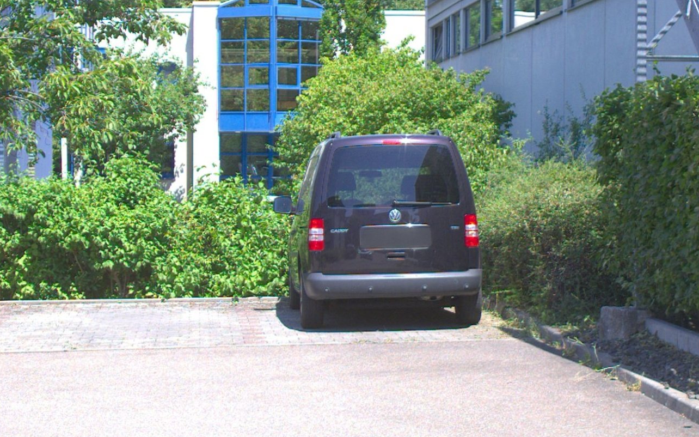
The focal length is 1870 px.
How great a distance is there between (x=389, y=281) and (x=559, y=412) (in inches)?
205

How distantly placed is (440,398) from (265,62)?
56783mm

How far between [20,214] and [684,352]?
9657 millimetres

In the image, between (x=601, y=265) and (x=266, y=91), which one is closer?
(x=601, y=265)

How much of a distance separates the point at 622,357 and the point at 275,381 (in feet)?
8.83

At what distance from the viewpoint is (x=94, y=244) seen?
2124 cm

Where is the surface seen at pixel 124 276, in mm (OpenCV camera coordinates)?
(-2648, 682, 21960)

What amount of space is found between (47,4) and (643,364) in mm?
12791

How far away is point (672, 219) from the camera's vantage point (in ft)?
47.3

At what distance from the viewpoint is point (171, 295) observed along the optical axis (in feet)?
70.7

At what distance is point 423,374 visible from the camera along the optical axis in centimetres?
1419

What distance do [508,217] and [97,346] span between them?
573 cm

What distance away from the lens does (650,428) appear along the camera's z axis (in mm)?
11433

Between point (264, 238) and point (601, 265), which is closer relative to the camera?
point (601, 265)

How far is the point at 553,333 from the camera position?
54.8 ft

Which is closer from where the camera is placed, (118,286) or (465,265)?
(465,265)

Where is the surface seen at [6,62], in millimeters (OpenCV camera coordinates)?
(-4350, -1964, 23562)

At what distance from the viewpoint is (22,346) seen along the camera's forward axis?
54.9 ft

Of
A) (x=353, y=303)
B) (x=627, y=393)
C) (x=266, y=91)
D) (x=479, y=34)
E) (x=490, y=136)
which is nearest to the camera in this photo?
(x=627, y=393)

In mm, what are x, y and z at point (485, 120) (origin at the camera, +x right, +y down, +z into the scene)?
(2064, -1472, 28250)

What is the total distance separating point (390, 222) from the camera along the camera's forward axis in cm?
1731

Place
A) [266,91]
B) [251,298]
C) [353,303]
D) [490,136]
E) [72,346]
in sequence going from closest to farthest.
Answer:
[72,346] → [353,303] → [251,298] → [490,136] → [266,91]

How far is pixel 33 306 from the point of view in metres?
21.0
